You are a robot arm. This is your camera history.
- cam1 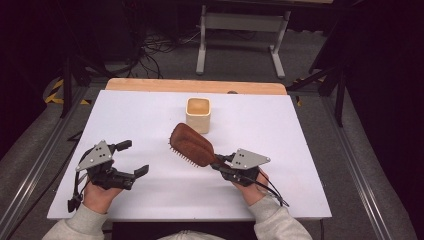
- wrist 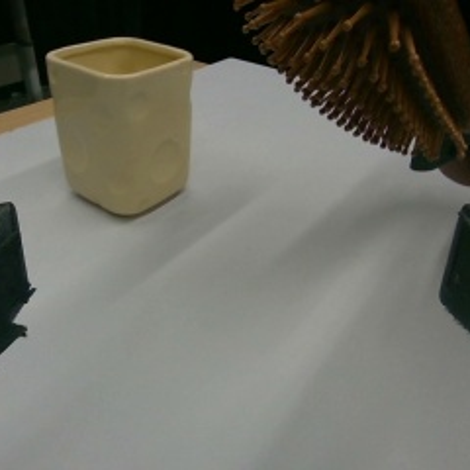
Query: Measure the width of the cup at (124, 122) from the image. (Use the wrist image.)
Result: ~9.6 centimeters
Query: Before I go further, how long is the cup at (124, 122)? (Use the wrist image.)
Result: ~13.9 centimeters
